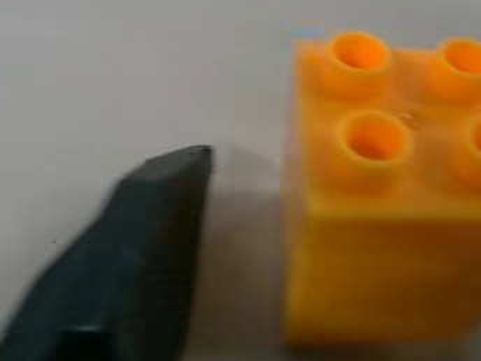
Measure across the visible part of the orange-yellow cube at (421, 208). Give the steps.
True size: about 4.6 cm
Edges: (421, 51), (421, 337)
Apparent size = 337 - 51 = 286 px
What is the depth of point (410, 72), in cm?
8.8
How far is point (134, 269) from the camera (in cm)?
6.4
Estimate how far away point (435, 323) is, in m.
0.087
